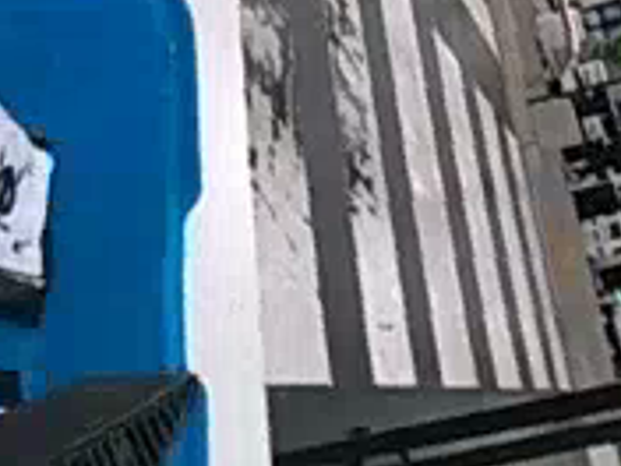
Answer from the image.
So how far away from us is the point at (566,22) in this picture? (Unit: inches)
296.7 in
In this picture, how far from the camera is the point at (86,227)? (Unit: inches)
15.0 in
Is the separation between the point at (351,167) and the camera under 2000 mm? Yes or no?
no
